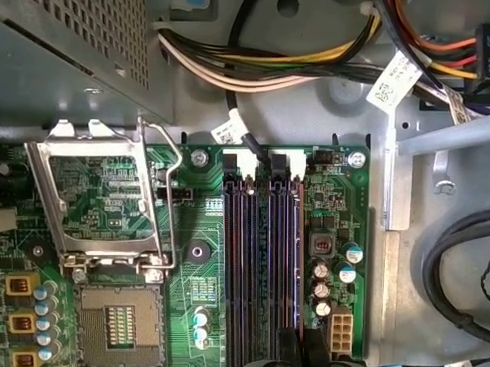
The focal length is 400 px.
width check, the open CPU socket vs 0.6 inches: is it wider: yes
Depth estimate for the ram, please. around 6.9 inches
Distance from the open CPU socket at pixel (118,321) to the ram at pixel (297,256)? around 3.6 inches
